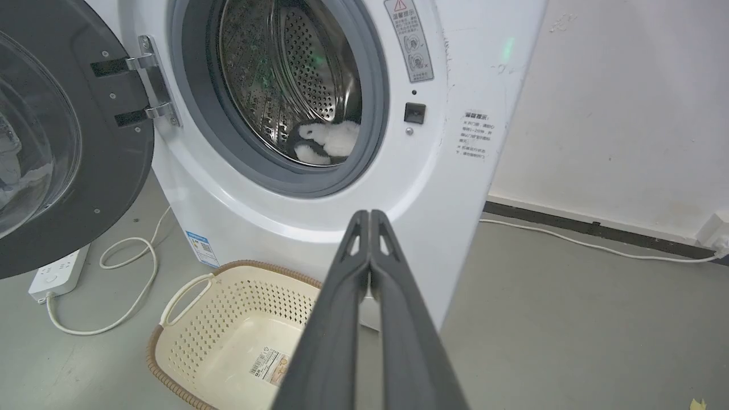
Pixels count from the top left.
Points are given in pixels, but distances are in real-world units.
the point at 69,122 / the point at 87,266 distance	59.3 cm
sensor-to-point at 222,375 distance	52.5 cm
more remote of the point at 668,127 and the point at 87,266	The point at 87,266
depth difference (the point at 630,255 farther than the point at 69,122)	38.3 cm
